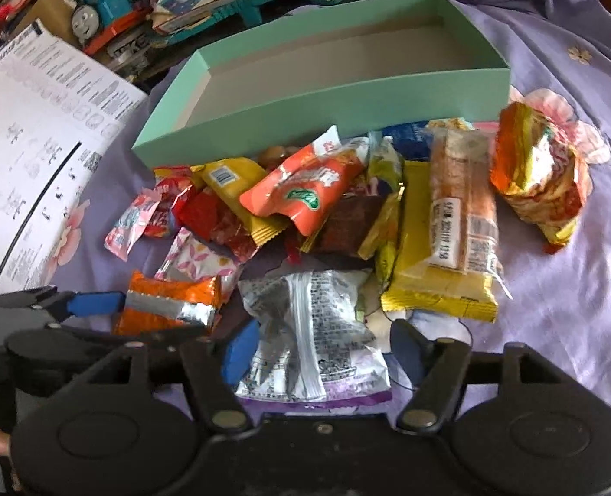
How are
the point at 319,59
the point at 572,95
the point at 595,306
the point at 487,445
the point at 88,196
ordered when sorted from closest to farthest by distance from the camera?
the point at 487,445, the point at 595,306, the point at 572,95, the point at 319,59, the point at 88,196

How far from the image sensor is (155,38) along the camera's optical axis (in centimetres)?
55.8

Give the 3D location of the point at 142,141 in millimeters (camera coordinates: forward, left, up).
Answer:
(321, 187, 121)

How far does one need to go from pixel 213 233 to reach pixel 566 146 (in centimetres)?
26.4

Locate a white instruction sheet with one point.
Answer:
(29, 169)

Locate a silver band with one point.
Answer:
(168, 303)

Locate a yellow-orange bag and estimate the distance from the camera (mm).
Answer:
(541, 177), 146 mm

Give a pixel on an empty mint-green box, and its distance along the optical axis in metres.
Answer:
(333, 95), 0.245 metres

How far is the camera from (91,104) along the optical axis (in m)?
0.558

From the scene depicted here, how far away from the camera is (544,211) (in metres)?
0.162

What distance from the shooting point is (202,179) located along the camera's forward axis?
0.294 metres

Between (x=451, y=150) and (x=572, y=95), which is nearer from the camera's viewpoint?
(x=451, y=150)

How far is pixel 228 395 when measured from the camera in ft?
0.208

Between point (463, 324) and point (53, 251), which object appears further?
point (53, 251)

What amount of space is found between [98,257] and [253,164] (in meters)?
0.220

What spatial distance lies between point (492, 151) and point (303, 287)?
138 millimetres

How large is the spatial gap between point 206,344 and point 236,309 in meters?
0.138

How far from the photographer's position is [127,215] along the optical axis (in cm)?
29.3

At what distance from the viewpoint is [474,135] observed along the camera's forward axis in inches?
7.14

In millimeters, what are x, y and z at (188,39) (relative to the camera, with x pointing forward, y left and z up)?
(629, 293, 507)

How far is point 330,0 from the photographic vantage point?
1.538ft
